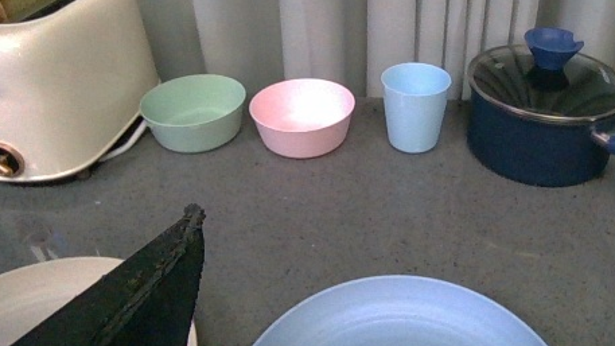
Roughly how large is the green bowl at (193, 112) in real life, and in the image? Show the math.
Physical size ~ 11.0 cm
Opposite edges: (141, 113), (241, 113)
Size in the image = 241 - 141 = 100 px
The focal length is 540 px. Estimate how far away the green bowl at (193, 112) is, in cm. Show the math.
Distance = focal length * physical size / size in the image = 540 * 11.0 / 100 = 59.4 cm
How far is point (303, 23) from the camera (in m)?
0.644
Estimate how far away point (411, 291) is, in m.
0.404
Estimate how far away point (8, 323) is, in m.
0.388
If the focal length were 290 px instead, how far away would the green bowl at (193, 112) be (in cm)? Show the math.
Distance = focal length * physical size / size in the image = 290 * 11.0 / 100 = 31.9 cm
